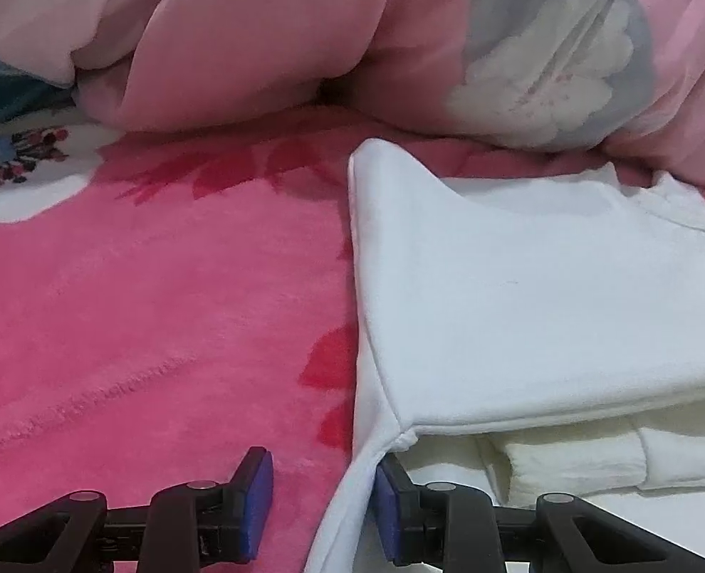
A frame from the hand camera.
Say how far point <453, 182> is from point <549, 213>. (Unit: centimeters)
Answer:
6.2 cm.
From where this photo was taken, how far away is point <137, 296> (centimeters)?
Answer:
21.3 cm.
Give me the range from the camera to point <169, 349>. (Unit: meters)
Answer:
0.190 m.
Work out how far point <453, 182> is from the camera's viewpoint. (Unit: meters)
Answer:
0.317 m.
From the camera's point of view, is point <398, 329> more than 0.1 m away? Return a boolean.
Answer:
True
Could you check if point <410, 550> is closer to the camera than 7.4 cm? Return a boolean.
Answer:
False
